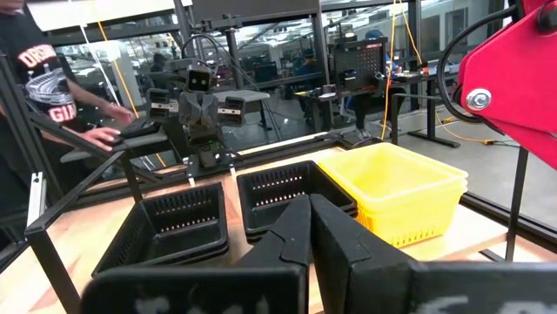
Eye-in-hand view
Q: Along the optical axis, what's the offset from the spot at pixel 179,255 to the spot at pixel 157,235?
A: 128 mm.
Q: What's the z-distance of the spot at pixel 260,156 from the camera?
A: 826 mm.
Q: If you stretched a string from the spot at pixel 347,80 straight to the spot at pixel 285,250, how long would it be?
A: 2641 mm.
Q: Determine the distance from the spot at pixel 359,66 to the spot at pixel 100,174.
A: 2570 mm.
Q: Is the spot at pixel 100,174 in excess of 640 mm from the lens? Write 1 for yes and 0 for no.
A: 0
